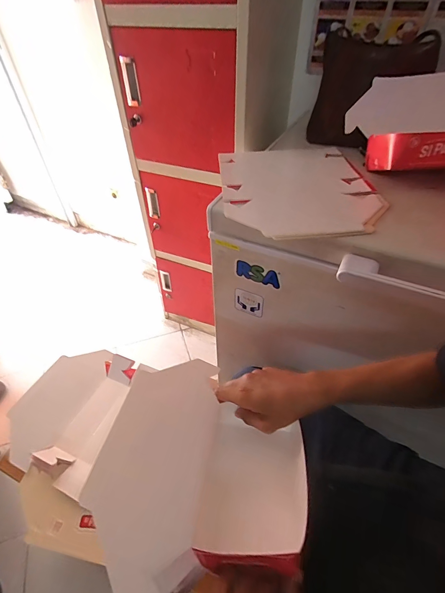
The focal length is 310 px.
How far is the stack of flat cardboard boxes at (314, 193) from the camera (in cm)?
61.9
